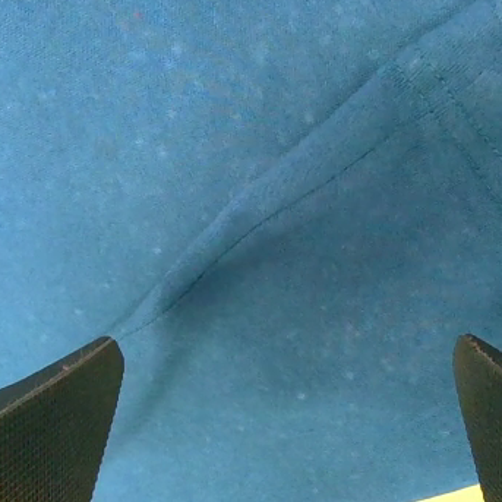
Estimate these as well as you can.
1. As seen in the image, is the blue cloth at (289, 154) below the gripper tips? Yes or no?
no
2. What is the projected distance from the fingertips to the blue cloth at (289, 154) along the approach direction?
about 4.7 cm
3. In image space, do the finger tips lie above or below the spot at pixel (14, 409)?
above
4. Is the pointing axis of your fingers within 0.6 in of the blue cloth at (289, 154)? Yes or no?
no
